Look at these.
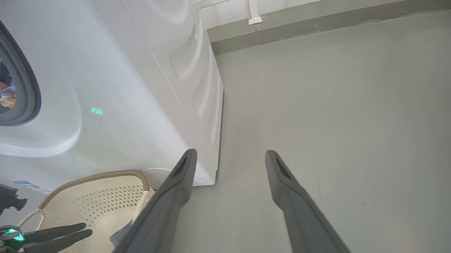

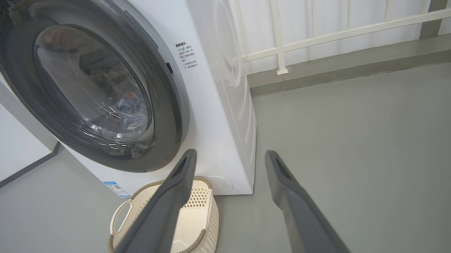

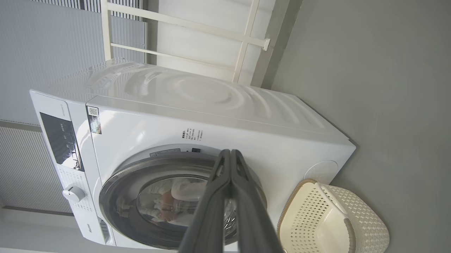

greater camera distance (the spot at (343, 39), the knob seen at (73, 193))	the spot at (343, 39)
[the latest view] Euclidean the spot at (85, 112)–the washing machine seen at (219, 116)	28.0 cm
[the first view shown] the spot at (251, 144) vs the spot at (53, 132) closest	the spot at (53, 132)
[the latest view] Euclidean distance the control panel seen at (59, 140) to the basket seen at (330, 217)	75.6 cm
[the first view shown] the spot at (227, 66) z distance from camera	78.2 cm
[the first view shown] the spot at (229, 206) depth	36.5 cm
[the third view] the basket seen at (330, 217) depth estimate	51.4 cm
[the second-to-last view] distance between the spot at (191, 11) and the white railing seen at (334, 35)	97.8 cm
